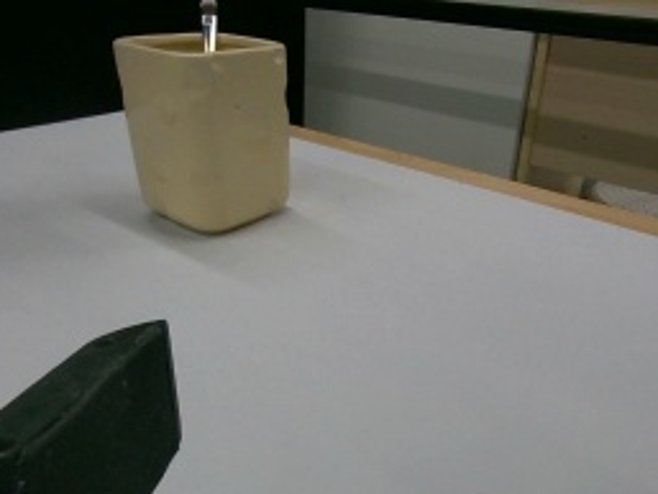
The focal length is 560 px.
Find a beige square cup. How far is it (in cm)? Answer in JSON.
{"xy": [206, 98], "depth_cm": 31.0}
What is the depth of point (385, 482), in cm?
19.3
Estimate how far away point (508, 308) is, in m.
0.297
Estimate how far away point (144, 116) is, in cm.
33.2
